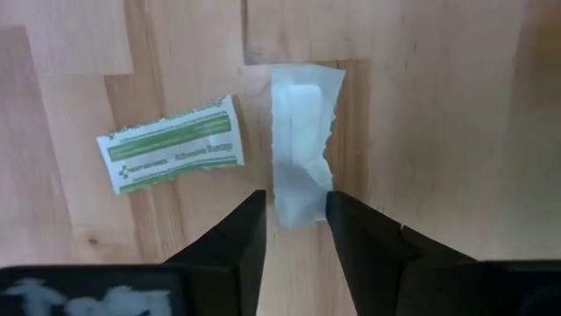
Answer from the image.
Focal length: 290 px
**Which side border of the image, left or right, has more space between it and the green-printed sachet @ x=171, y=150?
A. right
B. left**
A.

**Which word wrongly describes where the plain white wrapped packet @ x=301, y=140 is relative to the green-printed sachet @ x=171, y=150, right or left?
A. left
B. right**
A.

